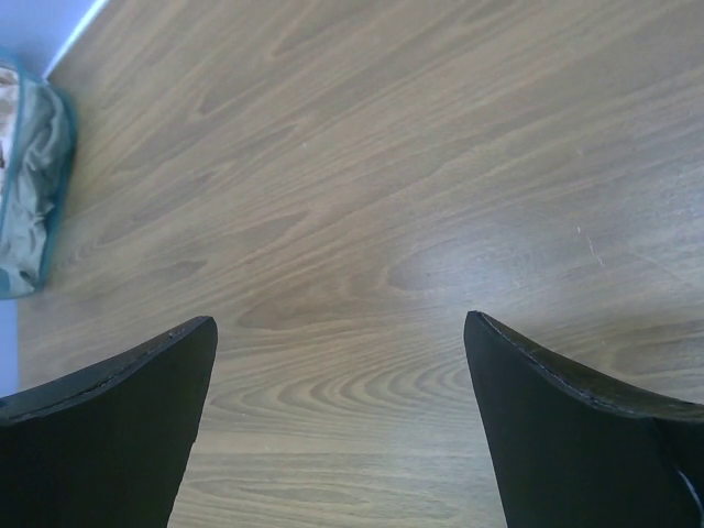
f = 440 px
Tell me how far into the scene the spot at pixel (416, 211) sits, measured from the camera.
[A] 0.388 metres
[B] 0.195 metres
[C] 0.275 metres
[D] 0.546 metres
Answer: C
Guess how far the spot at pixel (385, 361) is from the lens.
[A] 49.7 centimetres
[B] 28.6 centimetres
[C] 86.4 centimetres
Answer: B
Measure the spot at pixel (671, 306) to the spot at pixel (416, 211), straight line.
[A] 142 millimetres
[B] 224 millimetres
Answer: A
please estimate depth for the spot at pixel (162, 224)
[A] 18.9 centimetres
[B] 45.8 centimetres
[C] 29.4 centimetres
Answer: B
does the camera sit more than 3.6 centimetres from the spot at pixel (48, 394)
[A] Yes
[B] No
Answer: A
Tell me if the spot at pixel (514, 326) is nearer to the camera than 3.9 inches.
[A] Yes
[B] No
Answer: B
